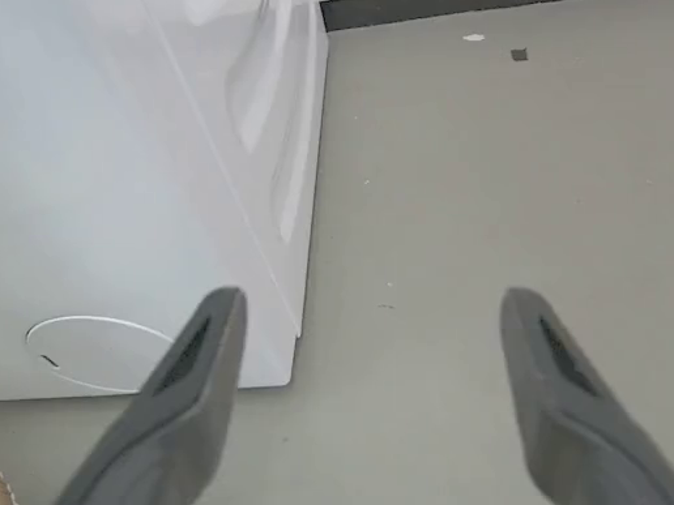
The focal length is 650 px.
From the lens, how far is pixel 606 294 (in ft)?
1.675

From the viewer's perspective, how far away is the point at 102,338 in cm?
43.0

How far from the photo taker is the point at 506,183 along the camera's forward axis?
603mm

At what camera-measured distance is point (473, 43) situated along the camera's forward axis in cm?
74.2

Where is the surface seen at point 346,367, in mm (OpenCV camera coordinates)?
(7, 92, 513)

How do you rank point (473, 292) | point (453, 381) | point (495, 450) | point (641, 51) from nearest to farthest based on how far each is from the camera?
1. point (495, 450)
2. point (453, 381)
3. point (473, 292)
4. point (641, 51)

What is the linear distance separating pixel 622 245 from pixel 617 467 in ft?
1.658

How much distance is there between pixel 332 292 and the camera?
0.561m

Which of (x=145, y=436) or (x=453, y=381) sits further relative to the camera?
(x=453, y=381)

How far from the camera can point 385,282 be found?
55.8 centimetres

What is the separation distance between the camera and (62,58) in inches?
10.07

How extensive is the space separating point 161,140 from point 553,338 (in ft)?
0.791

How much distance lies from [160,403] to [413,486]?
39.5 centimetres

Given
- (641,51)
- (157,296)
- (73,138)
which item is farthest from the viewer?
(641,51)

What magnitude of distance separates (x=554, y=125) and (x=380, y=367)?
31.3 cm

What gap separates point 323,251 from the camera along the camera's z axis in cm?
59.2

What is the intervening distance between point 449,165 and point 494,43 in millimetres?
198

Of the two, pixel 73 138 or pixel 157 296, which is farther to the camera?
pixel 157 296

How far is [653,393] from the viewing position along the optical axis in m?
0.453

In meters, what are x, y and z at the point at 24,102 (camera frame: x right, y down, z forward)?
(-0.132, -0.063, 0.275)

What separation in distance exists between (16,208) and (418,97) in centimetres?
47.4

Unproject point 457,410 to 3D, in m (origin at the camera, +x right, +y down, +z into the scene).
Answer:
(0.089, 0.118, 0.473)
